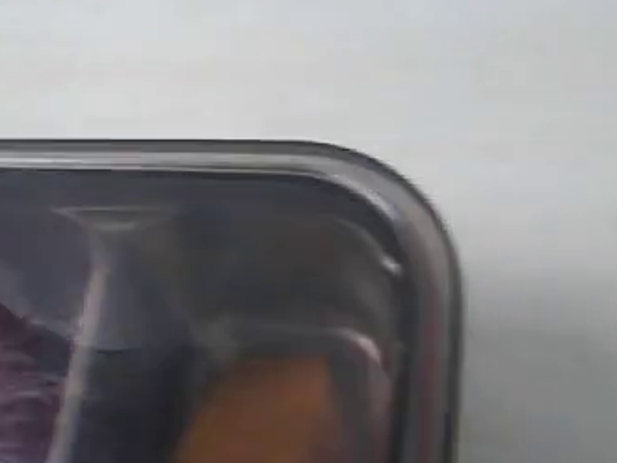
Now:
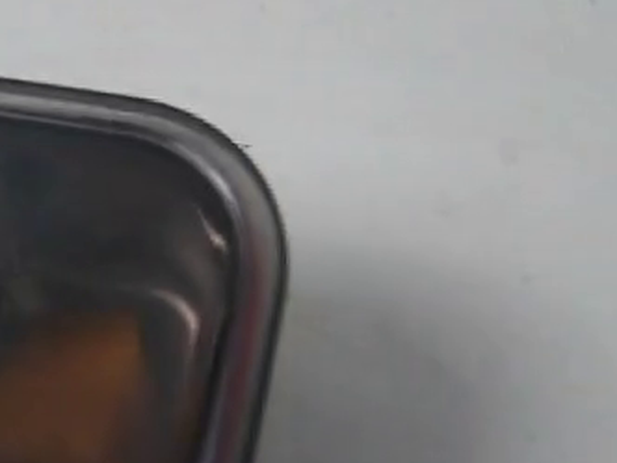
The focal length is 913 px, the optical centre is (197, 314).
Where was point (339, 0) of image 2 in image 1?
[506, 45]
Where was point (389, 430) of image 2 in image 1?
[602, 457]
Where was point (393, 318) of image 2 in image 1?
[594, 343]
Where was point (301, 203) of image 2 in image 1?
[485, 239]
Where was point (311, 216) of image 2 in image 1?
[496, 251]
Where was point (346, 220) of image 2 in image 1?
[534, 251]
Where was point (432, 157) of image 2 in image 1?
out of view
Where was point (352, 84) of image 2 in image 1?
[527, 120]
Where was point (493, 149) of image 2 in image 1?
out of view
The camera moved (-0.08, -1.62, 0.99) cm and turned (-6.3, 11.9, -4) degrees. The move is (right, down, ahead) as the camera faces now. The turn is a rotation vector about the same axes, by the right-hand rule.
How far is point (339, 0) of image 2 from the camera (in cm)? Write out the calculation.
Match in image 1: (506, 45)
Lens distortion: small
Without the rotation = (506, 45) rotated by (6.3, -11.9, 4) degrees = (334, -36)
Disparity in y = -36 − 0 = -36 px
Pixels from centre = -36 − 314 = -350 px
Depth = (focal length × move down − pixels from centre × move ahead) ÷ disparity = (913 × (-1.62) − (-350) × 0.99) ÷ (-36) = (-1479.06 − (-346.5)) ÷ (-36) = -1132.56 ÷ (-36) = 31.5 cm
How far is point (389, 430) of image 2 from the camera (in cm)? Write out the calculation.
Match in image 1: (602, 457)
Lens distortion: small
Without the rotation = (602, 457) rotated by (6.3, -11.9, 4) degrees = (382, 369)
Disparity in y = 369 − 430 = -61 px
Pixels from centre = 369 − 314 = 55 px
Depth = (focal length × move down − pixels from centre × move ahead) ÷ disparity = (913 × (-1.62) − 55 × 0.99) ÷ (-61) = (-1479.06 − 54.45) ÷ (-61) = -1533.51 ÷ (-61) = 25.1 cm
